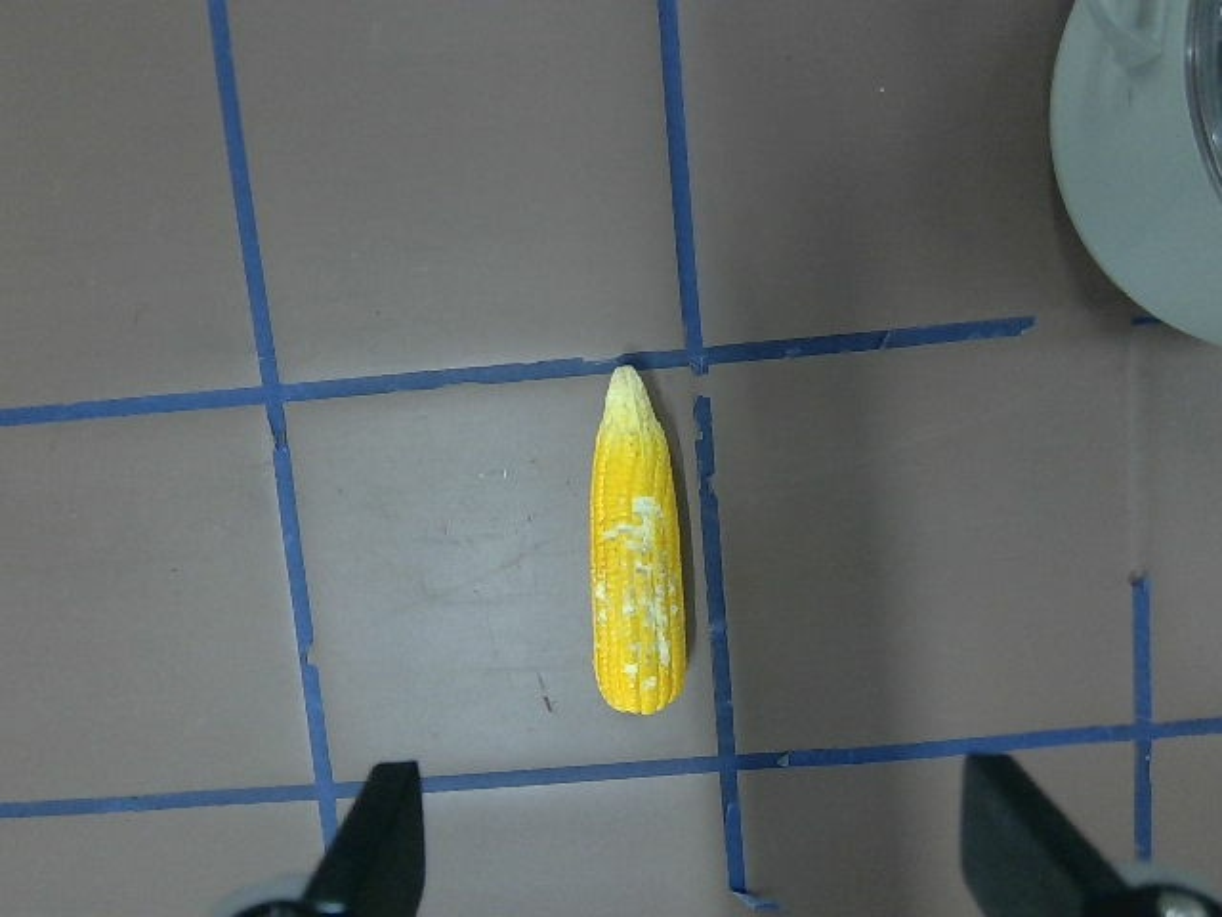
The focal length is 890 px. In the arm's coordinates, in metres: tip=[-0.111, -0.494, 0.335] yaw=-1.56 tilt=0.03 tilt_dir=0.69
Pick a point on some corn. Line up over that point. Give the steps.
Corn: at (634, 514)
Where the gripper would land: (657, 526)
Offset right in the picture ≈ -0.011 m
Offset up in the picture ≈ 0.006 m
Picture right, in the arm's axes = (cos(yaw), sin(yaw)) = (cos(-1.56), sin(-1.56)) = (0.011, -1.000)
Picture up, in the arm's axes = (-sin(yaw), cos(yaw)) = (1.000, 0.011)
Move = offset right × picture right + offset up × picture up = -0.011 × (0.011, -1.000) + 0.006 × (1.000, 0.011) = (0.006, 0.011) m
New position = tip + move = (-0.111, -0.494) + (0.006, 0.011) = (-0.105, -0.483) m
Distance to move = √(0.006² + 0.011²) = 0.013 m
Lined up before moving (within 0.02 m)? 0.013 < 0.02, so yes
